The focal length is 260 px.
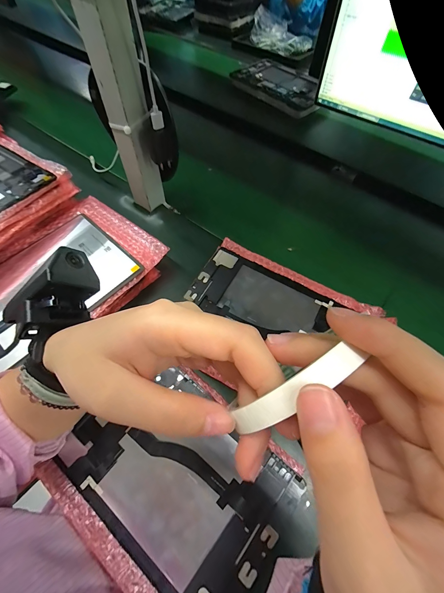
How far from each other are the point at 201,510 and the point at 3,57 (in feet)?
4.91

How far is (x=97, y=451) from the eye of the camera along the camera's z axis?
301 millimetres

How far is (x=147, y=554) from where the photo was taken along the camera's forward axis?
0.26 metres

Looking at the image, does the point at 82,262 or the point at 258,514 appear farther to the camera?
the point at 258,514

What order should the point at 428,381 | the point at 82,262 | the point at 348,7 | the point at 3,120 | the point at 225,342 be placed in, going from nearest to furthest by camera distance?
the point at 428,381
the point at 225,342
the point at 82,262
the point at 348,7
the point at 3,120

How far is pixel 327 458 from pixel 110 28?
40.5 centimetres

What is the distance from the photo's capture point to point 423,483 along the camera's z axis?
85mm

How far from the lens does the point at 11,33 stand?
879 millimetres

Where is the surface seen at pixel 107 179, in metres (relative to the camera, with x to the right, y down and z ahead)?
(-0.221, -0.225, 0.512)

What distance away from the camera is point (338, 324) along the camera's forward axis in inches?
3.73

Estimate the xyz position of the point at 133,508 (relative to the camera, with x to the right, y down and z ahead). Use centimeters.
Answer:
(-9.4, 22.4, 28.0)

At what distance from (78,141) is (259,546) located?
862mm

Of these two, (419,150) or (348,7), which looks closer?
(348,7)

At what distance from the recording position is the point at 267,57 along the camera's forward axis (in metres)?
0.80

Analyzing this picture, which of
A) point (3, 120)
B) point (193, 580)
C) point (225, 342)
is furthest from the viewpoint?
point (3, 120)

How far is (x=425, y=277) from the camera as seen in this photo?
45.1 centimetres

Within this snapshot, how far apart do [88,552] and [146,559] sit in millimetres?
57

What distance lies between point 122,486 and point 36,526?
7.7 centimetres

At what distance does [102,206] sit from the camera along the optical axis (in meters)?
0.44

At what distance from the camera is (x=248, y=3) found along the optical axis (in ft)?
2.89

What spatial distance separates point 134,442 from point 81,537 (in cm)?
9.2

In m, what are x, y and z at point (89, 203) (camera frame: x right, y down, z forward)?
(-0.221, -0.155, 0.442)

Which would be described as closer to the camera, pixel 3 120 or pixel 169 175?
pixel 169 175
